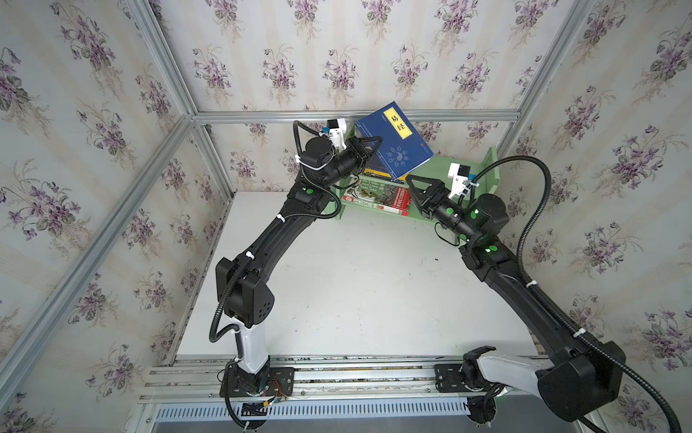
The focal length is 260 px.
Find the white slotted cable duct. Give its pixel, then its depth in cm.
(369, 409), 70.7 cm
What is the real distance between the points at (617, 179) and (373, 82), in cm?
75.8
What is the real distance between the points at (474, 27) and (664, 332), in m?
0.914
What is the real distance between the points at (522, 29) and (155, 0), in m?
1.094
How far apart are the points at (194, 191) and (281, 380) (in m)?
0.742
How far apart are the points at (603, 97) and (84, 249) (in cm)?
132.5
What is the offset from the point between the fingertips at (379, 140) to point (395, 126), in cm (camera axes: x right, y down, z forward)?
4.4, -4.1, 1.2
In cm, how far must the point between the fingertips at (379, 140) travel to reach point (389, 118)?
7.1
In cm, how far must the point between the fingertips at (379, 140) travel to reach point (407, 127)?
8.5
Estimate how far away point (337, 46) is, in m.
0.862
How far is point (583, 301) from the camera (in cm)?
76.3
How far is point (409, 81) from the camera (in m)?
0.937
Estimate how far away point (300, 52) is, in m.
0.871
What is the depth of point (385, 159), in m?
0.678
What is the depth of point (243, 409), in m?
0.709
